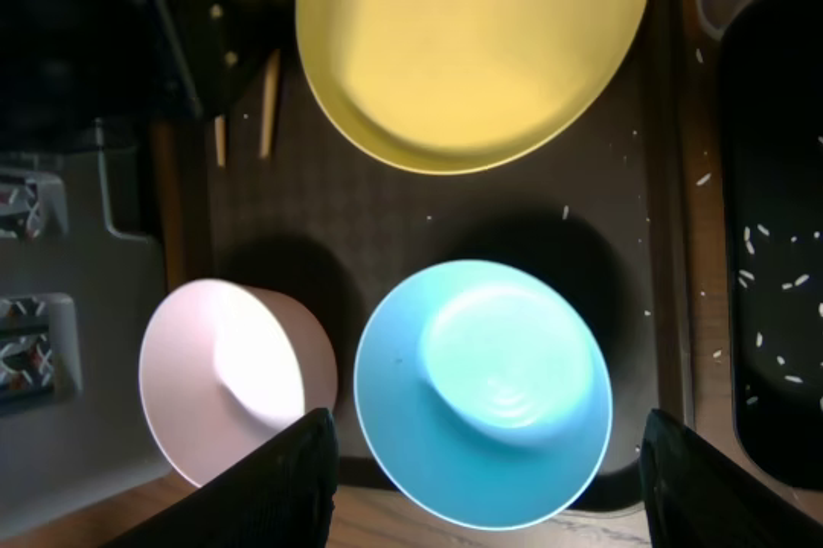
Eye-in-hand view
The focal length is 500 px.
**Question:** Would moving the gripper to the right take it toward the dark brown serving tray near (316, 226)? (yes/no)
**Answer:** no

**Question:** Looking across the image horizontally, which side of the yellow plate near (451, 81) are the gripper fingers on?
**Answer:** right

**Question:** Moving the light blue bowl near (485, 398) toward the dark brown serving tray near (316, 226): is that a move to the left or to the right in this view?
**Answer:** left

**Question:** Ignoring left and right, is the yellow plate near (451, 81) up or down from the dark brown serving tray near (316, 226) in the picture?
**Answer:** up

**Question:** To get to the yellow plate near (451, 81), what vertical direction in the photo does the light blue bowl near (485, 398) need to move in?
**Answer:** up

